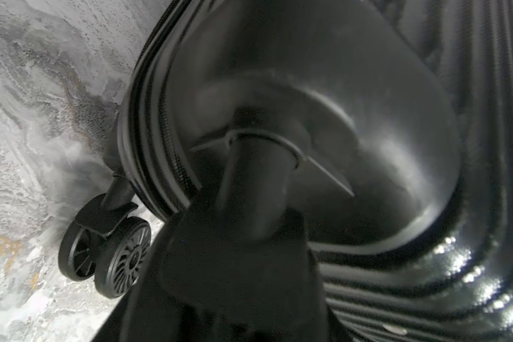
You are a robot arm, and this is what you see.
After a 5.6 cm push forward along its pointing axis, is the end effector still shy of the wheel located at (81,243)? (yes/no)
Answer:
yes
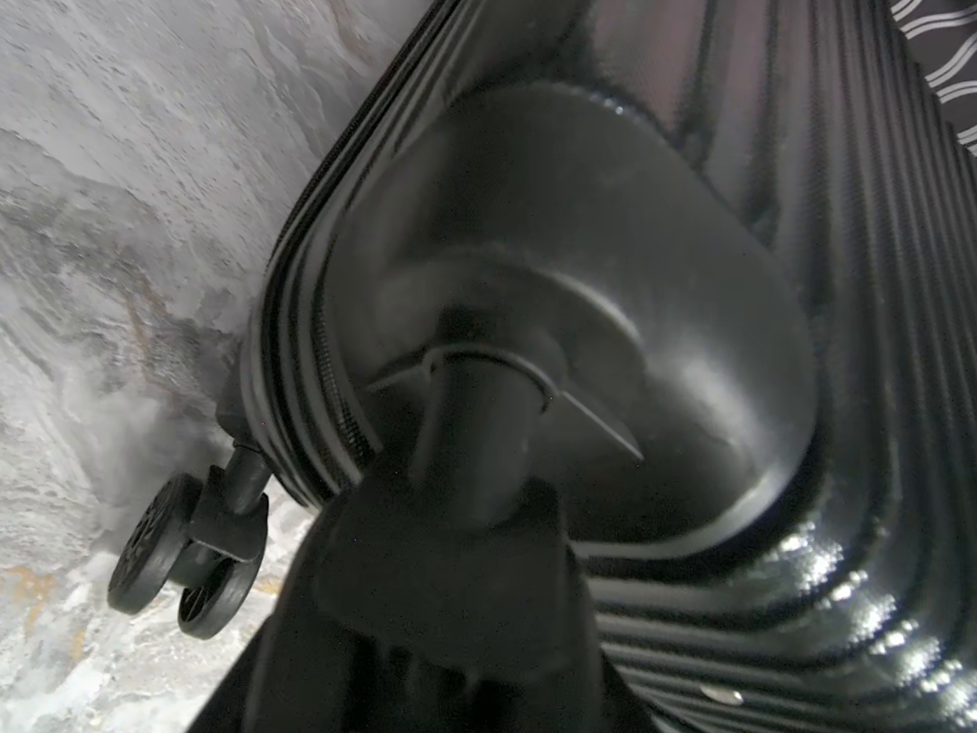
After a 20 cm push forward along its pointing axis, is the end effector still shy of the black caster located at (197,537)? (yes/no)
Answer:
no
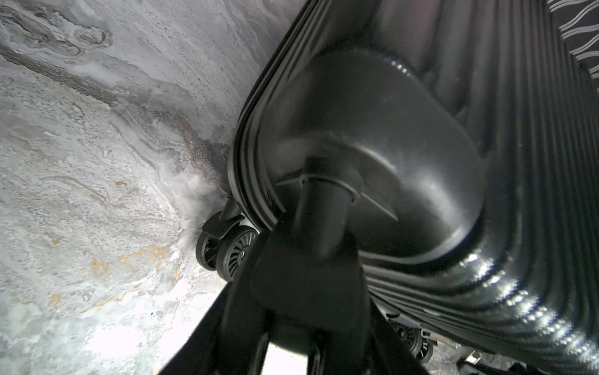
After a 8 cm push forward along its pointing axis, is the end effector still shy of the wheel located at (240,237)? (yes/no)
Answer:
yes
